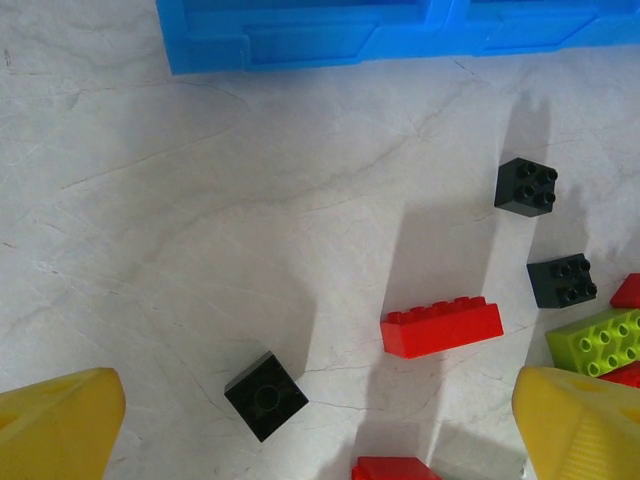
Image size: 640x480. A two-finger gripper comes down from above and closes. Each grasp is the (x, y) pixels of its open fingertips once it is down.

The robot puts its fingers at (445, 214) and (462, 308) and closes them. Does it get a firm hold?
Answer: No

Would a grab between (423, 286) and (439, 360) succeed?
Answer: Yes

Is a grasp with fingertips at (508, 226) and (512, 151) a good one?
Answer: Yes

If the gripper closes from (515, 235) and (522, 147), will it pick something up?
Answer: Yes

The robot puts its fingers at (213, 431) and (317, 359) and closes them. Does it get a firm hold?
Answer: Yes

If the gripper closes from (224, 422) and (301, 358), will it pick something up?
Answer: Yes

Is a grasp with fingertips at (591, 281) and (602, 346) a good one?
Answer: No

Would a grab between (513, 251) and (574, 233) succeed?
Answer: No

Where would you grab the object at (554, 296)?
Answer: [[545, 250], [566, 312]]

